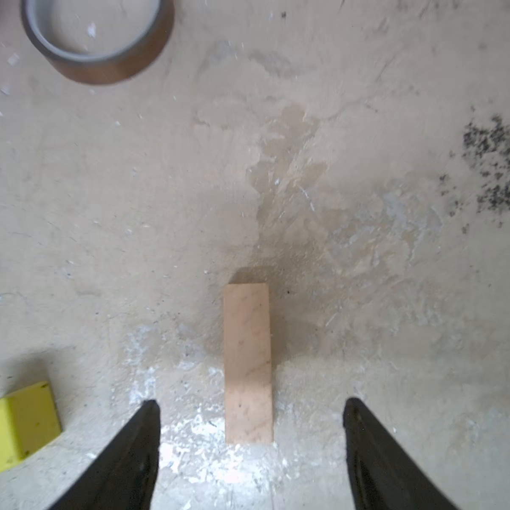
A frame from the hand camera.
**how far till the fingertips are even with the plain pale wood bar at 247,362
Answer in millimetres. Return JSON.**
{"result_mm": 48}

